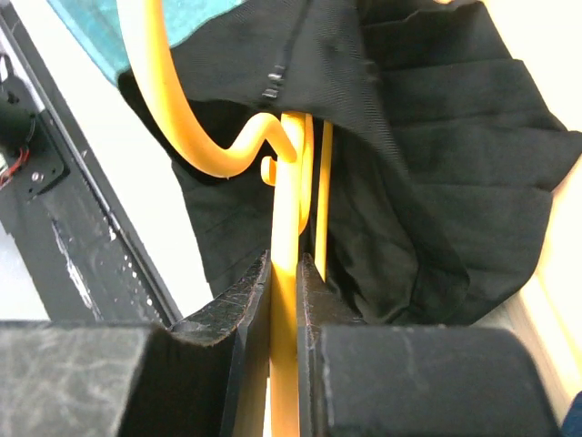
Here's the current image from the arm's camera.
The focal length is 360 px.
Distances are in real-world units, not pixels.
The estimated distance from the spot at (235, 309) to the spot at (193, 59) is 4.6 in.
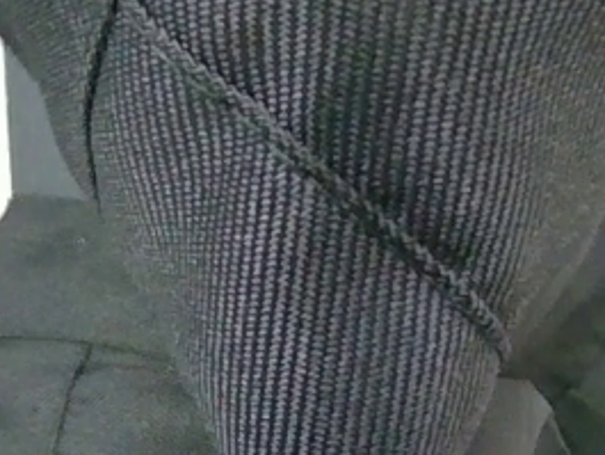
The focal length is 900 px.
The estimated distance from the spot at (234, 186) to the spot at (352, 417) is 0.9 in.
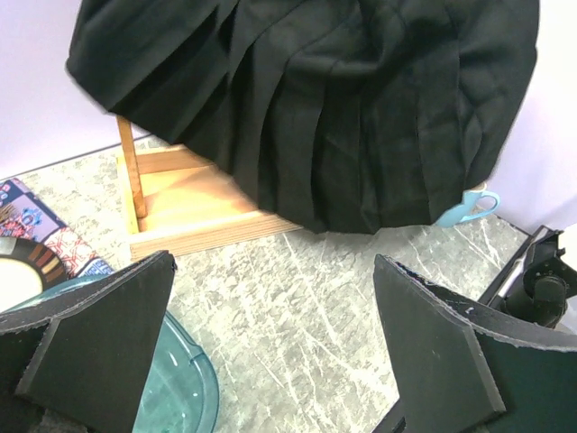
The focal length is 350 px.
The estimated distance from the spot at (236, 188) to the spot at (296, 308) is 11.2 in.
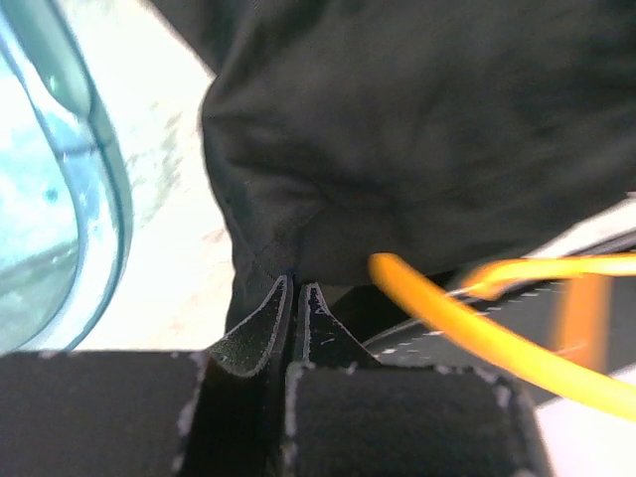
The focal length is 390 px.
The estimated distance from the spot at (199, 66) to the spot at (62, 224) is 4.7 in.
